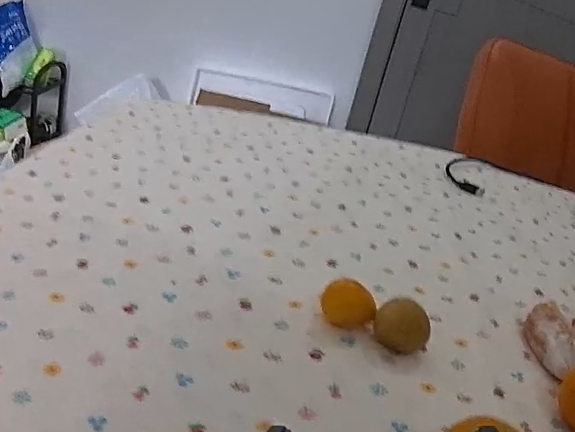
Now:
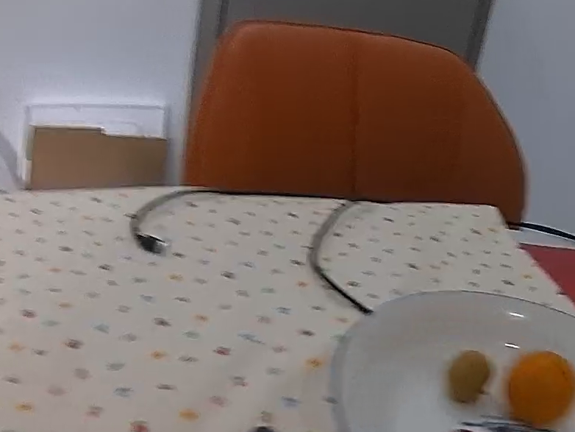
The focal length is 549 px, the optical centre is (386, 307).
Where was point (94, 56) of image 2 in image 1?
[272, 37]
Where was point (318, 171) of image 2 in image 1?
[539, 171]
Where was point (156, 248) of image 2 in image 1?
[476, 192]
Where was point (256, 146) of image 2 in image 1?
[508, 139]
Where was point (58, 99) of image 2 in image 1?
[229, 70]
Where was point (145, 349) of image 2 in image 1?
[511, 251]
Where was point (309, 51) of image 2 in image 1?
[544, 73]
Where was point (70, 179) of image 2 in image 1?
hidden
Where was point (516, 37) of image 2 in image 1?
out of view
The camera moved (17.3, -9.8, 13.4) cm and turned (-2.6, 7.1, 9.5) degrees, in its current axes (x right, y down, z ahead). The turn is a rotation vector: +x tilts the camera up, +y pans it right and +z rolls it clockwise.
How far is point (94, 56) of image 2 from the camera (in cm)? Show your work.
Same point in image 1: (272, 37)
Lens distortion: too large to triangulate
Depth by eye ≈ 135.1 cm
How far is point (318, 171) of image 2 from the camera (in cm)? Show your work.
Same point in image 1: (539, 171)
Lens distortion: too large to triangulate
Depth by eye ≈ 64.8 cm
